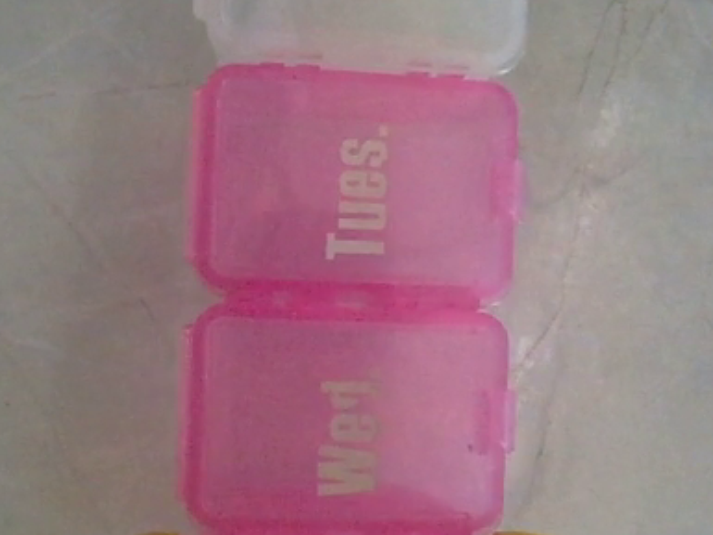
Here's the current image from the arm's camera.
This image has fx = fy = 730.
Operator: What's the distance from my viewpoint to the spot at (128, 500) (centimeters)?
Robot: 10.5 cm
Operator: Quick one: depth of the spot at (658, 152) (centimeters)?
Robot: 13.0 cm
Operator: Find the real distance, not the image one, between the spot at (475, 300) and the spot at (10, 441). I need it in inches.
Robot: 2.7 in
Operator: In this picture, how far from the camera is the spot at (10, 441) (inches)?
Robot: 4.0 in
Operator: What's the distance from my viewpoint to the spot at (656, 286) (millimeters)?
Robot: 131 mm
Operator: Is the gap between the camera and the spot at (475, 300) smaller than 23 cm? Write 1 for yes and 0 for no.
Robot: 1
